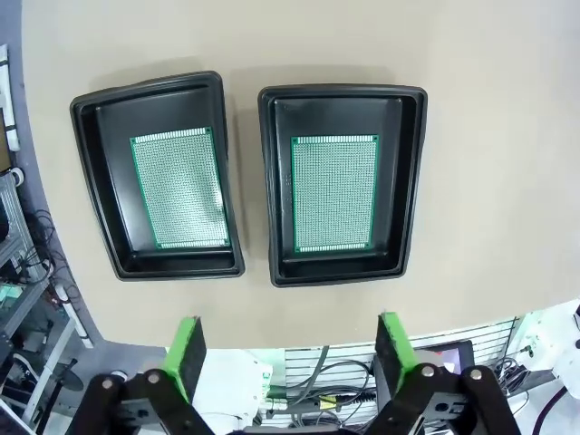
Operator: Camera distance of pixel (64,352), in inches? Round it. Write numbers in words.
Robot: sixty-eight inches
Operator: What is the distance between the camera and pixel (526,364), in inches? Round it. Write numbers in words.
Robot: twenty-five inches
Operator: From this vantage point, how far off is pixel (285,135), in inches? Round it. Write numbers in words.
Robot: eleven inches
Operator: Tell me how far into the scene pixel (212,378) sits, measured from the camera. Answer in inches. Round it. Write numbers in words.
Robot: twenty-one inches
